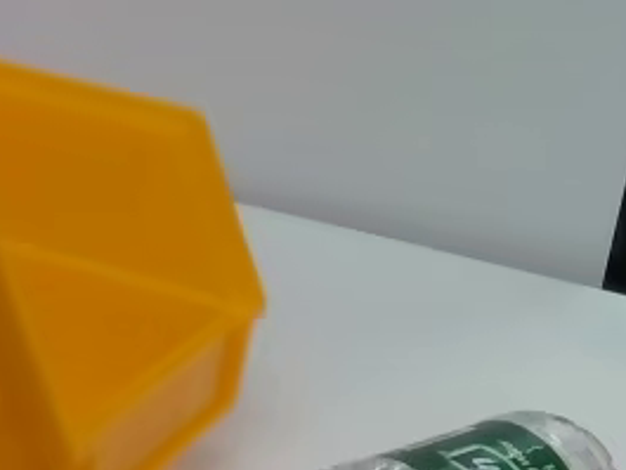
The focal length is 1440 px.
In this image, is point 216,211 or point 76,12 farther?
point 76,12

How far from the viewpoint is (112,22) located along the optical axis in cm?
83.1

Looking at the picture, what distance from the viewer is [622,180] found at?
0.794m

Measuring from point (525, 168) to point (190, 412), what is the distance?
15.15 inches

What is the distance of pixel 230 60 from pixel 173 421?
0.404 m

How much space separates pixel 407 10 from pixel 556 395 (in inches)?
10.29

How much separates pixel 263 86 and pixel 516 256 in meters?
0.174

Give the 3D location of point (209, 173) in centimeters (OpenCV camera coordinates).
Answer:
(-3.5, -2.1, 48.3)

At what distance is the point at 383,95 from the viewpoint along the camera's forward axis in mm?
808

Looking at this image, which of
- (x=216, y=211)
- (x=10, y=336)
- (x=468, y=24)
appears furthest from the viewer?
(x=468, y=24)

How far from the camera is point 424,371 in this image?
0.630 m

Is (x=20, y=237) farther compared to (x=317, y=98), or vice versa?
(x=317, y=98)

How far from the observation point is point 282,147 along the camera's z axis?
83.0 centimetres

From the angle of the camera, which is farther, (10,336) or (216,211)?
(216,211)

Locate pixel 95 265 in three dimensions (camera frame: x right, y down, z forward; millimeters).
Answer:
(-74, 10, 501)

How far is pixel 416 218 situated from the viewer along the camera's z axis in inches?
32.41

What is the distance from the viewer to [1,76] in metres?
0.498

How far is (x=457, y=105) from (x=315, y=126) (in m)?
0.083

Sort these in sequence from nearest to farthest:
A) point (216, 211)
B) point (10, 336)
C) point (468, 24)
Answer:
1. point (10, 336)
2. point (216, 211)
3. point (468, 24)

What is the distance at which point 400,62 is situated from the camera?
0.801 metres

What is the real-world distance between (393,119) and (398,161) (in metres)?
0.025

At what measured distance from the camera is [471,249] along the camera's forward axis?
82.1 cm

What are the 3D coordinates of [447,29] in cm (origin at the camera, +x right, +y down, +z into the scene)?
(7.5, -11.4, 79.1)
